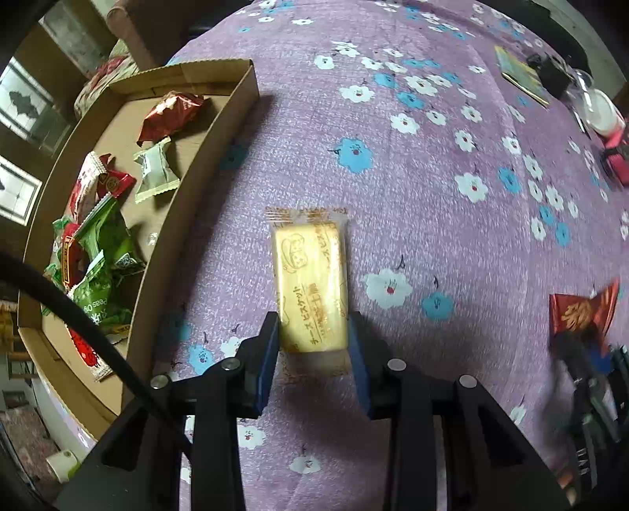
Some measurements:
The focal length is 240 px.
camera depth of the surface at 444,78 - 0.153 m.
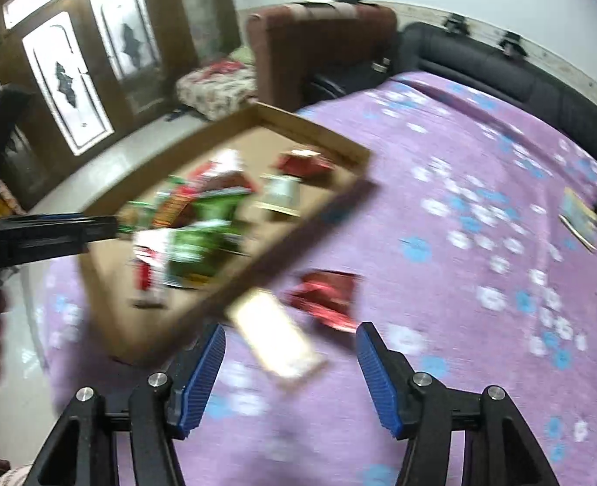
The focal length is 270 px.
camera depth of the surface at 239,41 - 2.473 m.
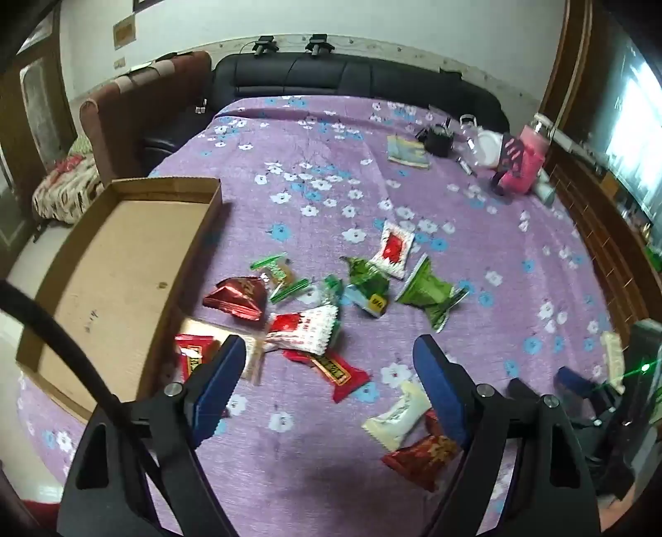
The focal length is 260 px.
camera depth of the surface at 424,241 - 0.296 m.
